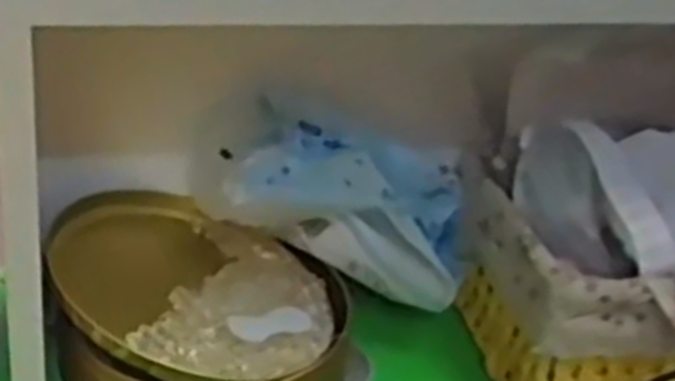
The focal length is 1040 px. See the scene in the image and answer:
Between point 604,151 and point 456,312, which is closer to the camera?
point 604,151

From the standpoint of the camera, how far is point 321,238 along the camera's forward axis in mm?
615

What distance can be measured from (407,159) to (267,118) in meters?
0.09

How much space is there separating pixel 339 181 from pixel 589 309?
0.496 feet

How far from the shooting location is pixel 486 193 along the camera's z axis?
2.071 ft

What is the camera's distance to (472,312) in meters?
0.65

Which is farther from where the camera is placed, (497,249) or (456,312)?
(456,312)

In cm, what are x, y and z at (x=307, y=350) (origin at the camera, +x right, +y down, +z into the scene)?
(-1.6, 8.8, 56.4)

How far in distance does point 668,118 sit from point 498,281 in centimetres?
17.9

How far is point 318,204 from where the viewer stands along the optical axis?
60.1 centimetres

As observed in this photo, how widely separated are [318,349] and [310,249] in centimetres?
7.8

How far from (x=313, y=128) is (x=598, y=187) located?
0.16m

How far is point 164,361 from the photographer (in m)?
0.51

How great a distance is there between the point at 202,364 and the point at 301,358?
6.0 centimetres

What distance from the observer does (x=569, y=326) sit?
55.0 centimetres

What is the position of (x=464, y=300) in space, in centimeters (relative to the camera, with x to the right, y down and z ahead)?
(8.0, 6.9, 66.4)

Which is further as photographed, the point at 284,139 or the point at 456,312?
the point at 456,312

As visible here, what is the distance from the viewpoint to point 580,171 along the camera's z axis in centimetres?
59.1

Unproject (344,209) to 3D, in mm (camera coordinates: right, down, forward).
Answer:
(4, 11, 598)

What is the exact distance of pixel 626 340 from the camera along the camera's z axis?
1.856ft

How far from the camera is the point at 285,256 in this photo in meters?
0.63
